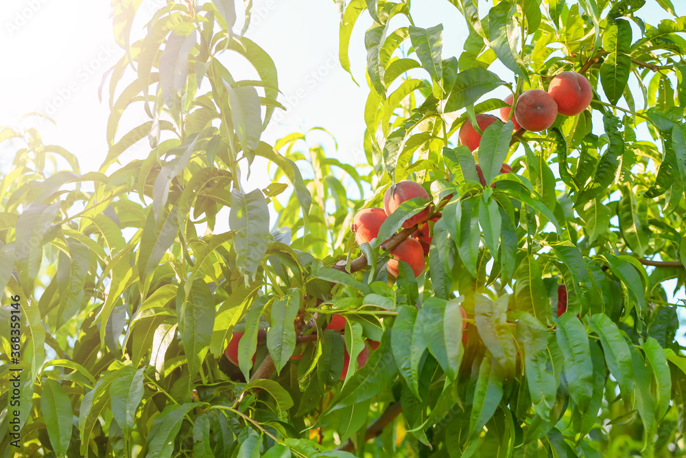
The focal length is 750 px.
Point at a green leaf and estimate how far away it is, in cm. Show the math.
Location: (536, 362)
Edge pixels: (527, 313), (547, 419)
Size in the image = √((547 - 527)² + (419 - 313)²) = 108 px
Real size ≈ 13.3 cm
Depth = focal length · real size / size in the image = 750 · 13.3 / 108 = 92.4 cm
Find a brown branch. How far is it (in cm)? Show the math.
Location: (385, 246)
Edge pixels: (341, 270), (441, 214)
Size in the image = √((441 - 341)² + (270 - 214)²) = 115 px
Real size ≈ 18.2 cm
Depth = focal length · real size / size in the image = 750 · 18.2 / 115 = 118.7 cm
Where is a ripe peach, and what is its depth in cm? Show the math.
Location: (571, 93)
Edge pixels: (560, 73), (580, 112)
Size in the image = √((580 - 560)² + (112 - 73)²) = 44 px
Real size ≈ 7.1 cm
Depth = focal length · real size / size in the image = 750 · 7.1 / 44 = 121.0 cm
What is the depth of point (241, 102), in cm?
96.4
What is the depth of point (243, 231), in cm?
96.0
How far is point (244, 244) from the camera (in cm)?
95.4
